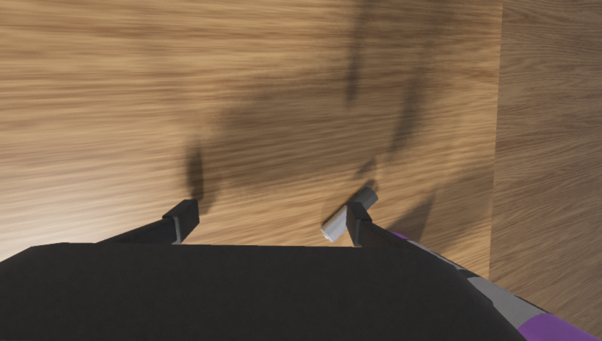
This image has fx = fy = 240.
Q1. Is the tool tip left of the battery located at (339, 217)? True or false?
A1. True.

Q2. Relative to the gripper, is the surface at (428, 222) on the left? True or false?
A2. False.

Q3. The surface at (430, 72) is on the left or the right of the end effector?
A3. Right.

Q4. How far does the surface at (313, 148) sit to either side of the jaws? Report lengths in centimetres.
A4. Right: 2.7 centimetres.

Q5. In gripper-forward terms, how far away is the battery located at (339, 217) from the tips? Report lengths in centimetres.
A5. Roughly 3.0 centimetres.

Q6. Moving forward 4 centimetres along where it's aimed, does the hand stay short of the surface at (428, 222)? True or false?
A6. True.

